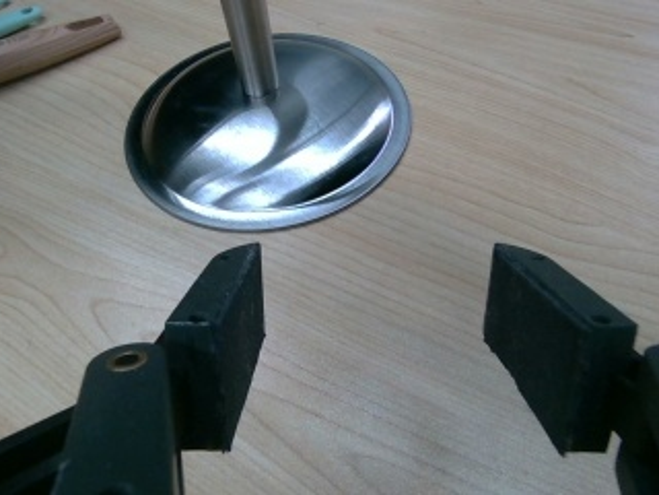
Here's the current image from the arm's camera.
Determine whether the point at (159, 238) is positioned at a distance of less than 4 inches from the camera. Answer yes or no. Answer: no
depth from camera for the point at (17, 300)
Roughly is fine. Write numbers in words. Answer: seven inches
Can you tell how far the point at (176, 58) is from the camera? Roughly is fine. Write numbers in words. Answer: eleven inches
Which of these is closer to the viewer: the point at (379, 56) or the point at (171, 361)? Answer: the point at (171, 361)
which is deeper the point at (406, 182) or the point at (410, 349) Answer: the point at (406, 182)
